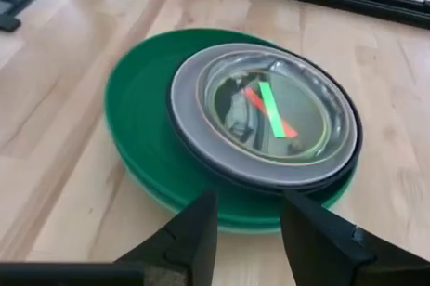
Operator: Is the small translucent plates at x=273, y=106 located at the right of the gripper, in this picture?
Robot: Yes
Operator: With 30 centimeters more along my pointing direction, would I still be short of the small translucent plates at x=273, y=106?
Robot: No
